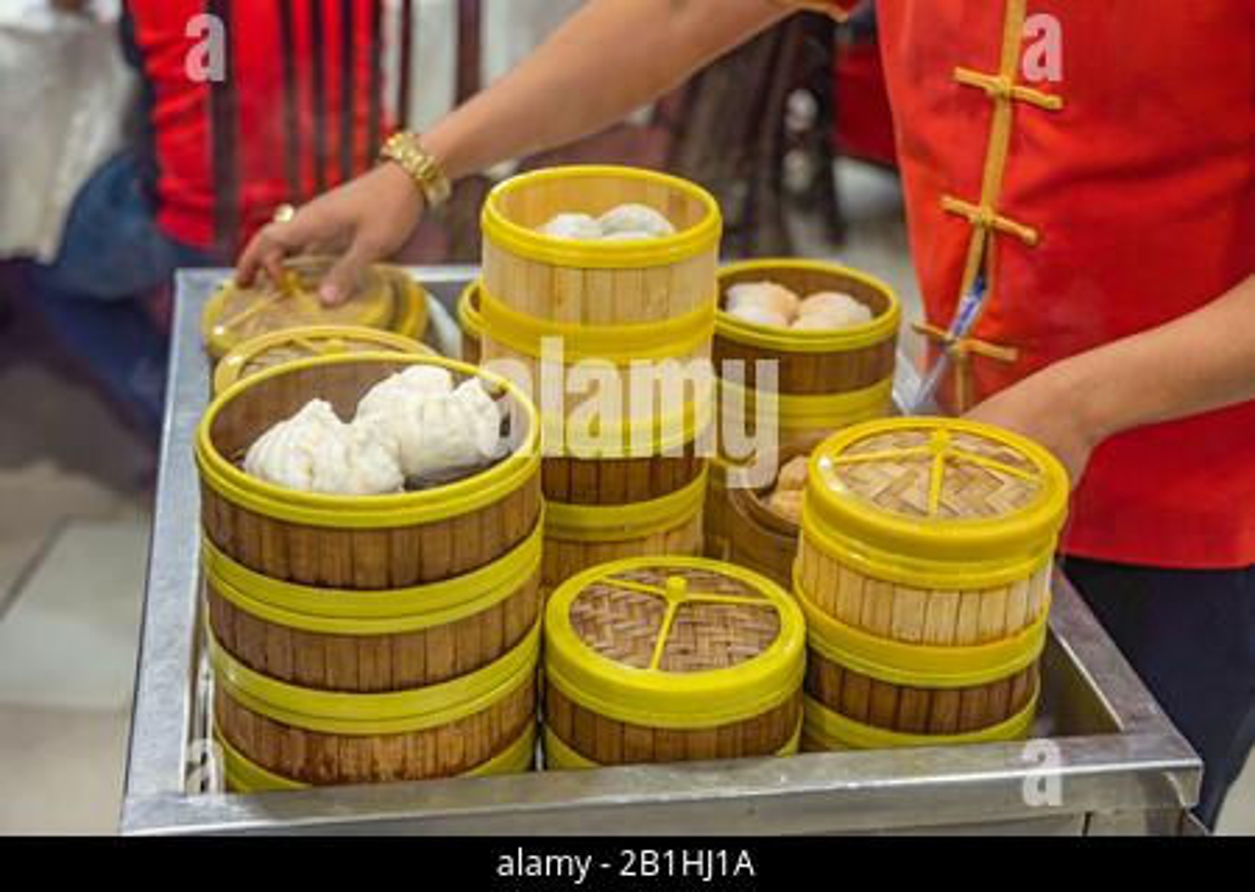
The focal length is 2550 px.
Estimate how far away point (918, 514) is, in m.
1.60
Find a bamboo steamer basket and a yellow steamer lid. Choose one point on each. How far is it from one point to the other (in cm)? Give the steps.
Bamboo steamer basket: at (361, 519), depth ≈ 147.9 cm
Yellow steamer lid: at (935, 503), depth ≈ 161.4 cm
Difference in the image plane ≈ 34.9 cm
Depth difference = 161.4 − 147.9 = 13.5 cm
Straight-line distance = √(difference in the image plane² + depth difference²) = √(34.9² + 13.5²) = 37.4 cm
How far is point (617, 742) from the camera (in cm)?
159.2
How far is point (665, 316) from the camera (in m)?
1.68
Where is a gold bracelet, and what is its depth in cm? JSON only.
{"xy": [419, 165], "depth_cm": 209.4}
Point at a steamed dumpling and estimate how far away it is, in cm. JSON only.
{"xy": [324, 455], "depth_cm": 152.5}
